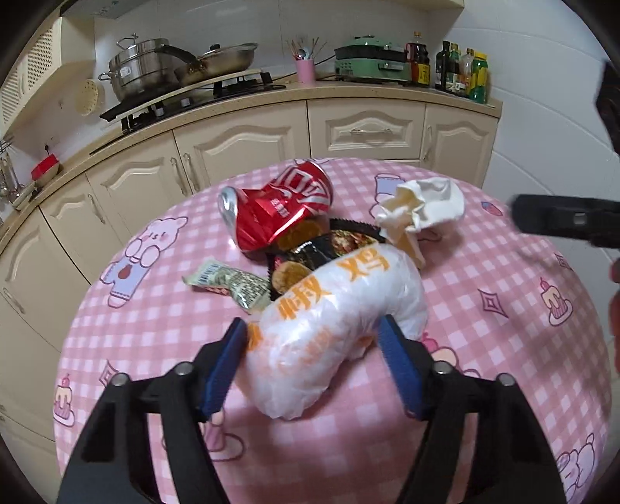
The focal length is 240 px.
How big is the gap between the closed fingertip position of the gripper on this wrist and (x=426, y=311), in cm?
7.0

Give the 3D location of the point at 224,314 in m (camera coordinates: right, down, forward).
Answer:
(-0.064, 0.039, 0.161)

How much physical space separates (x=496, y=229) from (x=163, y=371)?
338mm

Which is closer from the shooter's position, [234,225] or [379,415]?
[379,415]

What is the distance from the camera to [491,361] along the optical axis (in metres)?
0.116

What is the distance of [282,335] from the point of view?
101mm

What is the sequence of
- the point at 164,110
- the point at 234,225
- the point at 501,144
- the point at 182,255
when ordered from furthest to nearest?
the point at 501,144, the point at 164,110, the point at 182,255, the point at 234,225

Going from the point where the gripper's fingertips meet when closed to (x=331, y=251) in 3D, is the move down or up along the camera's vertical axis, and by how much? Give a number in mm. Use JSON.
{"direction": "up", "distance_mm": 41}

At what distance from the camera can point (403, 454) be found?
88 mm

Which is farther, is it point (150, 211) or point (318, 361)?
point (150, 211)

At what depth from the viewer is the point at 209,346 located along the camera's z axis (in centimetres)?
8.7

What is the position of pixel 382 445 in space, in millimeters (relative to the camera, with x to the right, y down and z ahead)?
(37, 98, 94)

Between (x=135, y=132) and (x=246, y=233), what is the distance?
73.8 cm

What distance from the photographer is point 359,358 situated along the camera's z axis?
133 mm

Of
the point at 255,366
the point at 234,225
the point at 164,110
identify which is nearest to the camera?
the point at 255,366

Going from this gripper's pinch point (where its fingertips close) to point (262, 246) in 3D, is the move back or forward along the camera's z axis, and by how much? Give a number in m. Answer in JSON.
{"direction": "forward", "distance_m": 0.048}

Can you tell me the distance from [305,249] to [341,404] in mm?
110

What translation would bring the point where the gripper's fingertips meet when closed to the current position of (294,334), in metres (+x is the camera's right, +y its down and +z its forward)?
(-0.008, -0.002, -0.031)

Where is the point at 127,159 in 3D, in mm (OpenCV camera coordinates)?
(-605, -327, 552)

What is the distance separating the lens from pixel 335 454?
0.093 m

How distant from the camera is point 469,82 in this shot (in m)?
0.609

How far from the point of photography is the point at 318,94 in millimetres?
566

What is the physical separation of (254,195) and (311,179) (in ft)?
0.196

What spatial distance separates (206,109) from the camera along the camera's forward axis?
53.1 cm

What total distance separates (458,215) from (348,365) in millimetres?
133

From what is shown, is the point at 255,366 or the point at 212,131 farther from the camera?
the point at 212,131

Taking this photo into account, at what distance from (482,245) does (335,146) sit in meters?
0.621
